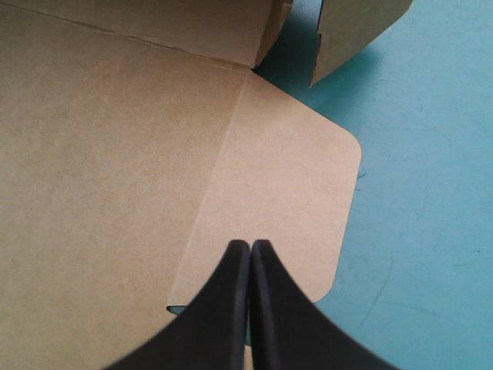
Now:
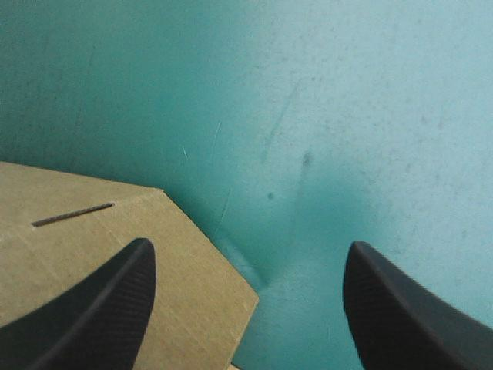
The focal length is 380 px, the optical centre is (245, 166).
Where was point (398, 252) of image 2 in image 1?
[484, 53]
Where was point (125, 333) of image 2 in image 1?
on the gripper
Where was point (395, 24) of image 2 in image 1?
out of view
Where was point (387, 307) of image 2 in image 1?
on the gripper
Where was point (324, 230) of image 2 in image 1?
[422, 31]
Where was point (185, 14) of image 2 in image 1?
out of view
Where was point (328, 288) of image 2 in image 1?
[424, 74]
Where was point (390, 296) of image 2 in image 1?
on the gripper
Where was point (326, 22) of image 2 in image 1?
out of view
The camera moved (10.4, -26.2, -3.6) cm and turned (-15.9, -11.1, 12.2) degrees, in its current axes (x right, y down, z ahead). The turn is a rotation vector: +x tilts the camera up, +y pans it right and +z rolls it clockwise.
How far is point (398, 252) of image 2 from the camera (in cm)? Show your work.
Match in image 1: (484, 53)
Lens distortion: small
Without the rotation = (484, 53) rotated by (15.9, 11.1, -12.2) degrees = (605, -189)
Disparity in y = -189 - 252 = -441 px
Pixels from centre = -189 - 166 = -355 px
Depth = (focal length * move down - pixels from centre * move ahead) / disparity = (380 * (-26.2) - (-355) * (-3.6)) / (-441) = (-9956 - 1278) / (-441) = -11234 / (-441) = 25.5 cm
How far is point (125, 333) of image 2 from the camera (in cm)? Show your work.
Match in image 1: it moves with the camera, so can't triangulate
Estimated depth ~ 9.8 cm
